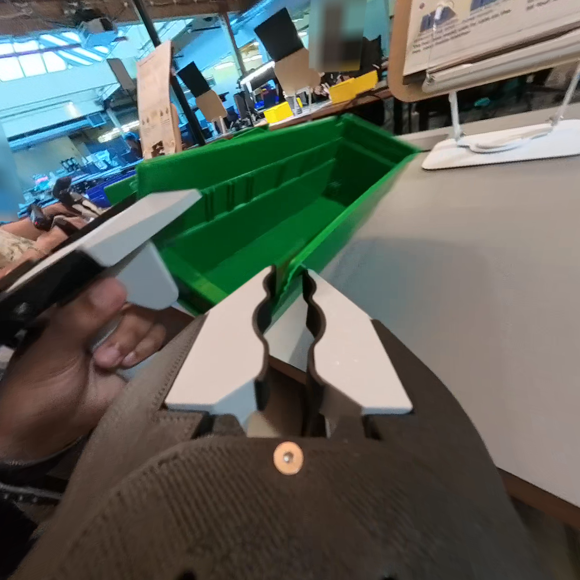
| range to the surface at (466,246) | 28.4 centimeters |
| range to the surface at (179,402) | 6.4 centimeters |
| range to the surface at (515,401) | 16.1 centimeters |
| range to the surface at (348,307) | 9.9 centimeters |
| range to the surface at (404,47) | 39.6 centimeters |
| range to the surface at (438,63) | 37.0 centimeters |
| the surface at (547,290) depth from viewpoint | 21.3 centimeters |
